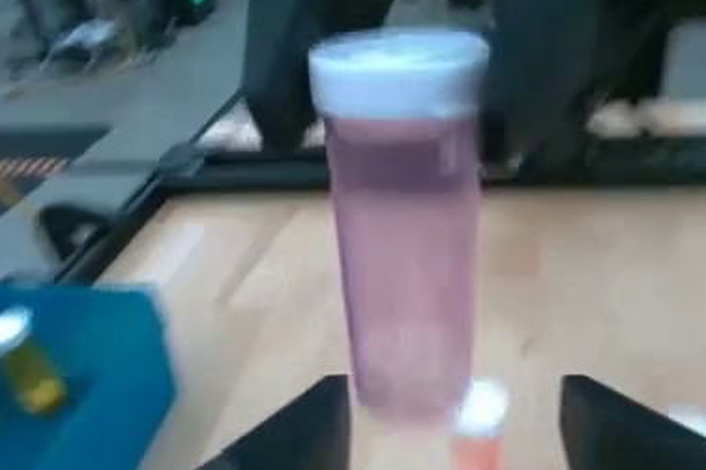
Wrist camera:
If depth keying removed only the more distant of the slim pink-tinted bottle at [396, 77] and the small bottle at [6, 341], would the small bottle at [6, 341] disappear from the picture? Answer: yes
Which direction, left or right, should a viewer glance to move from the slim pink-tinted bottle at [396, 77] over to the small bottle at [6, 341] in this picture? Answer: left
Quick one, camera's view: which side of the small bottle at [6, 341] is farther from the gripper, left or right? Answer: left
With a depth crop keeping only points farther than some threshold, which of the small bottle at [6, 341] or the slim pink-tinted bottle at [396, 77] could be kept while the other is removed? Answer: the small bottle
